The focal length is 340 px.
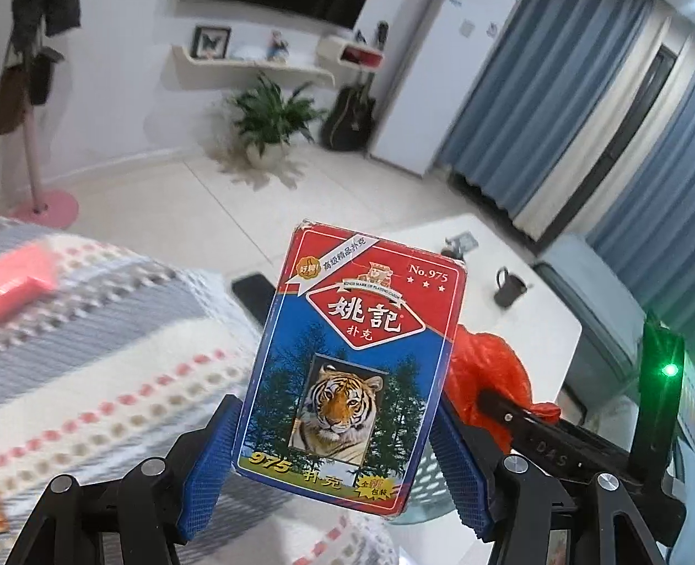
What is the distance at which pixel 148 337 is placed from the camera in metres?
0.176

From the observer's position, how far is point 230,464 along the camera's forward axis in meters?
0.091

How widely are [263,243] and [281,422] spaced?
1356 mm

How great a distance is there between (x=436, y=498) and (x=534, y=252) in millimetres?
2641

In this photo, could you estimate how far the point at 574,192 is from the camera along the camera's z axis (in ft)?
6.693

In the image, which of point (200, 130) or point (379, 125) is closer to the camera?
point (200, 130)

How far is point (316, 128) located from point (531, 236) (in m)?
1.815

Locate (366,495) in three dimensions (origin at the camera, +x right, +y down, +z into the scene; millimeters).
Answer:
(6, 65, 89)

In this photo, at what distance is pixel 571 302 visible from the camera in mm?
1257

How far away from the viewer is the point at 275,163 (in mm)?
1835

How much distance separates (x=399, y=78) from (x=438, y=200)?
0.985 metres

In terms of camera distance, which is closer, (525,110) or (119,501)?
(119,501)

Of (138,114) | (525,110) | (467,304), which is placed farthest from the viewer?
(525,110)

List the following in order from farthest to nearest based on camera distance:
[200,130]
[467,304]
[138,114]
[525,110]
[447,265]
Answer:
[525,110] > [200,130] > [138,114] > [467,304] > [447,265]

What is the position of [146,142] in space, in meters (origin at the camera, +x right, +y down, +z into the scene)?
(-1.015, -0.746, 1.418)

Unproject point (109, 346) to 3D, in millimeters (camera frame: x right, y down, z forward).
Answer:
(-139, 34, 162)

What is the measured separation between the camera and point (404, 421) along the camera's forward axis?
9.5 centimetres

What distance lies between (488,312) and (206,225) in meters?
1.138

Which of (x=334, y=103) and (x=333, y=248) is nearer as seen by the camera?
(x=333, y=248)

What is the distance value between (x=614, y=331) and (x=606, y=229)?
1.252 meters

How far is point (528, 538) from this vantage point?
45mm

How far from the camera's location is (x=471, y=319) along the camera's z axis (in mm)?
867

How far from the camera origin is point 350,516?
17.1cm
